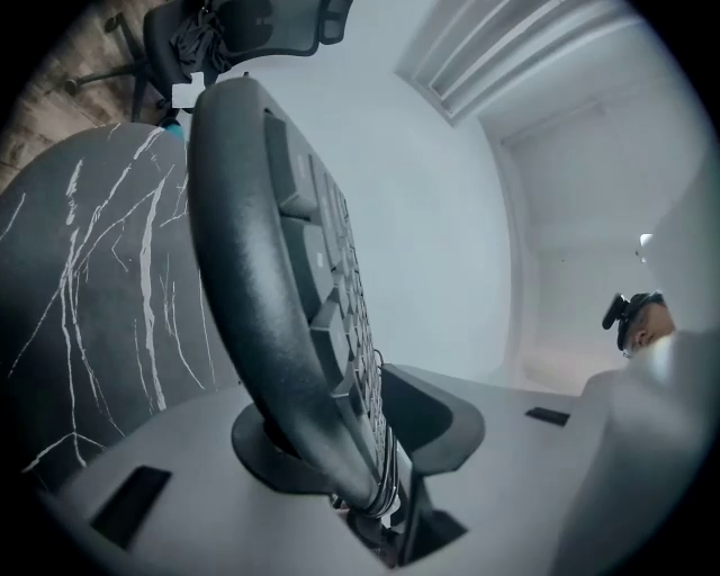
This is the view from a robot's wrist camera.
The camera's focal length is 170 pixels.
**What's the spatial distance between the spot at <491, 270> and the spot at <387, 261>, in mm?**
approx 882 millimetres

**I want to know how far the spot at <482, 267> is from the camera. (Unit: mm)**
Somewhere near 1044 millimetres.

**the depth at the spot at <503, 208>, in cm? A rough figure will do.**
Its depth is about 114 centimetres.

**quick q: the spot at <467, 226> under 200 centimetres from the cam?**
Yes.

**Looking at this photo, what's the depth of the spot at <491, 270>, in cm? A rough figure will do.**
Depth: 108 centimetres.

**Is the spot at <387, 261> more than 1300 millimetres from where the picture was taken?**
No.

